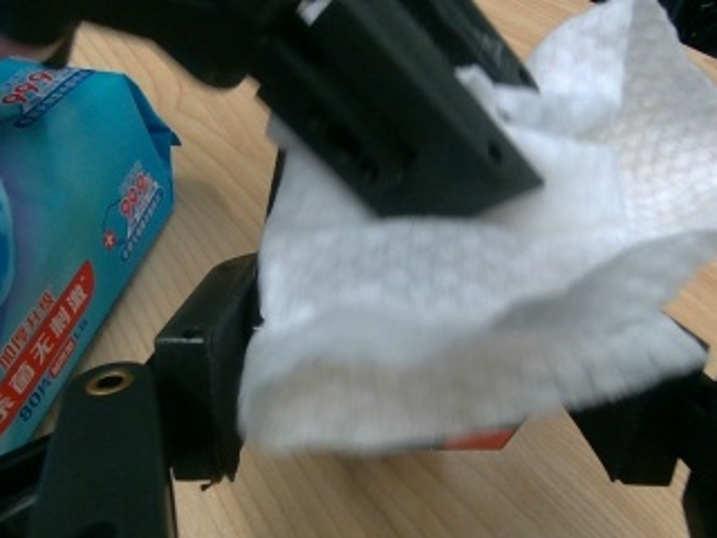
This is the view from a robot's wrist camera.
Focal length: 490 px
Q1. depth of the spot at pixel (319, 155)
1. 0.064 m
2. 0.038 m
A1. 1

Q2. Say the depth of the spot at pixel (617, 236).
1. 0.051 m
2. 0.102 m
3. 0.072 m
A2. 3

Q3. As seen in the photo, which lies farther from the camera: the spot at pixel (503, 420) or the spot at pixel (308, 496)?
1. the spot at pixel (308, 496)
2. the spot at pixel (503, 420)
A3. 1

Q4. I'd like to know which is nearer the camera: the spot at pixel (182, 167) or the spot at pixel (10, 391).
1. the spot at pixel (10, 391)
2. the spot at pixel (182, 167)
A4. 1

Q5. distance camera the spot at pixel (285, 391)
1. 0.075 m
2. 0.044 m
3. 0.026 m
A5. 1

